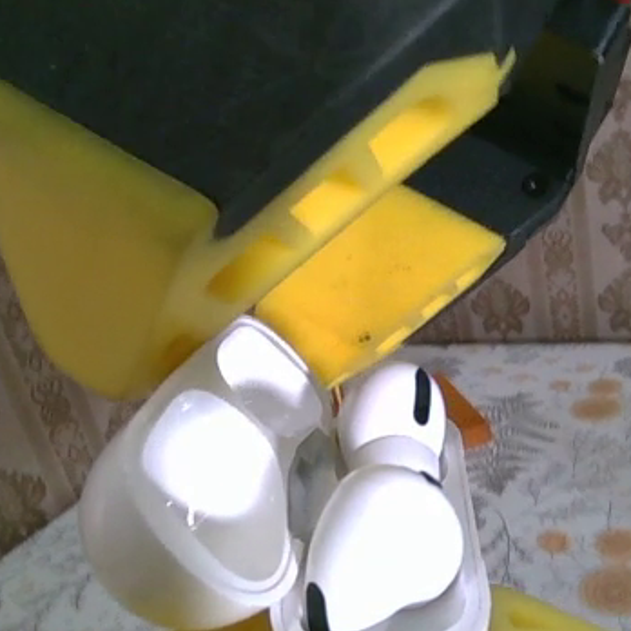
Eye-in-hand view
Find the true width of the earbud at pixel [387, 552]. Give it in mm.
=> It's about 15 mm across.
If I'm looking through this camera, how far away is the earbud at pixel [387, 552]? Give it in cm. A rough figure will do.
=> 7 cm, roughly.
